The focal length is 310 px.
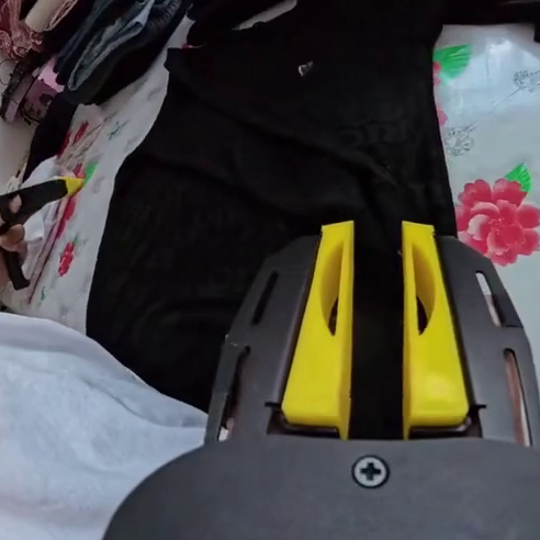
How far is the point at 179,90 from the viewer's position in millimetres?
570

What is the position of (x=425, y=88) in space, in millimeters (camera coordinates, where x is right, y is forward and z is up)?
(170, 282, 211)

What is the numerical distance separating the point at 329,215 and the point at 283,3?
1.824 ft

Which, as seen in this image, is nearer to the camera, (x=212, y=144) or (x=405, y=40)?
(x=405, y=40)

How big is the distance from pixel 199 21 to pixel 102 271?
0.578 meters

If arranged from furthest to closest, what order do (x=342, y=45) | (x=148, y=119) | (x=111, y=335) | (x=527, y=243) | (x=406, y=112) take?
1. (x=148, y=119)
2. (x=111, y=335)
3. (x=342, y=45)
4. (x=406, y=112)
5. (x=527, y=243)

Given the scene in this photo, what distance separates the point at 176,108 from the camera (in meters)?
0.555

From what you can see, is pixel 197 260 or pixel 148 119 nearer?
pixel 197 260

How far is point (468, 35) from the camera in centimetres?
27.0

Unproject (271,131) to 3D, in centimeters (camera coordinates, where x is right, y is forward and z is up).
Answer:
(-0.4, 39.5, 18.6)

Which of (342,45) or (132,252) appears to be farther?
(132,252)

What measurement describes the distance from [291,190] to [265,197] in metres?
0.035

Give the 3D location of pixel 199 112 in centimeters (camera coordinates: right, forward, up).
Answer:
(-14.0, 51.0, 27.2)

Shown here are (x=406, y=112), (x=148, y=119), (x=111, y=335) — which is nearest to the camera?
(x=406, y=112)

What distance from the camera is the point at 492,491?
36mm

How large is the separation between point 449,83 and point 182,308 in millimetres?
434

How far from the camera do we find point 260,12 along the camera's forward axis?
55.1 centimetres

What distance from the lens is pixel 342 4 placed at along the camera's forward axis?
38.5 centimetres

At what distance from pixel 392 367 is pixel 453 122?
262 mm

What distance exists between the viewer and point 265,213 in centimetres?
37.0

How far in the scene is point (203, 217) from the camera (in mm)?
427

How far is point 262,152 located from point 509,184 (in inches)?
11.94

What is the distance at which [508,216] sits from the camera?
0.707 ft
